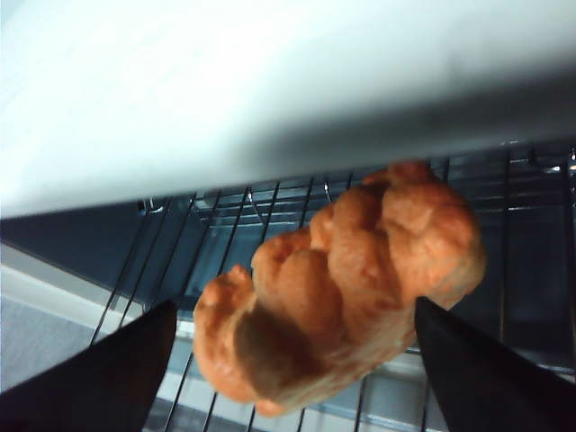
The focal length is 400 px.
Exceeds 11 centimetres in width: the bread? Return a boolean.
False

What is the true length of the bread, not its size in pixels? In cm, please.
My estimate is 10.0 centimetres.

